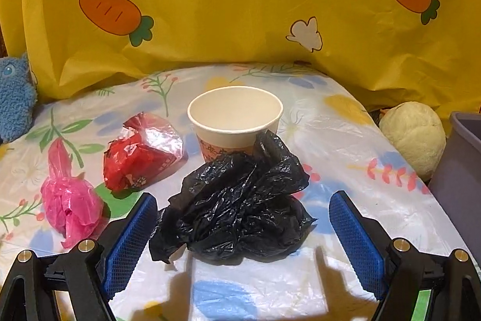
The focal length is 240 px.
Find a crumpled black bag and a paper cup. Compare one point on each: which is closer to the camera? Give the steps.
Crumpled black bag: pixel (240, 206), depth ≈ 13.9 cm
Paper cup: pixel (235, 122), depth ≈ 19.8 cm
Comparison: 13.9 < 19.8
Closer to the camera: crumpled black bag
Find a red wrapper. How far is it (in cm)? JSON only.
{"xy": [143, 151], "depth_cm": 21.0}
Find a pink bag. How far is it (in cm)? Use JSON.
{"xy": [69, 202], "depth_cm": 14.6}
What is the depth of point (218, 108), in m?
0.198
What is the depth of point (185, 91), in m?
0.358
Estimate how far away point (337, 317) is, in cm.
11.4
